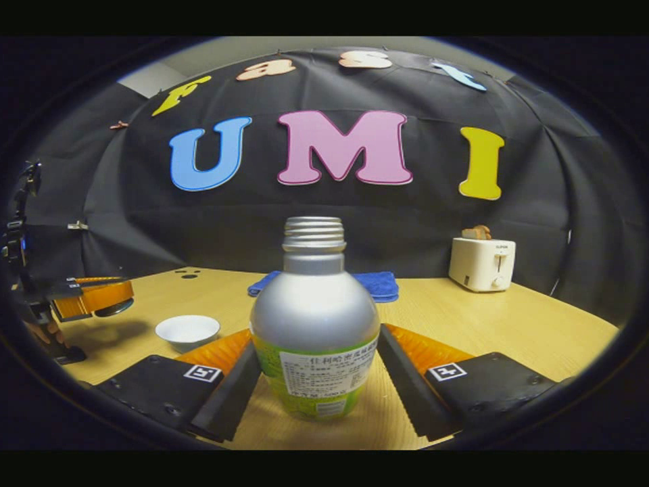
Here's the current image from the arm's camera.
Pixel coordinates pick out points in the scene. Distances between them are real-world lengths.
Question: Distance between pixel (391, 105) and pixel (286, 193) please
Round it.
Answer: It comes to 0.44 meters.

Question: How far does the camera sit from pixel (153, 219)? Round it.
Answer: It's 0.54 meters away.

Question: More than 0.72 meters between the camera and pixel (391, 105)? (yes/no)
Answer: no

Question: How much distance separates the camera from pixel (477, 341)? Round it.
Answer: Approximately 0.22 meters.

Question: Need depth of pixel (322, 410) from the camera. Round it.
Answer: Close to 0.09 meters.

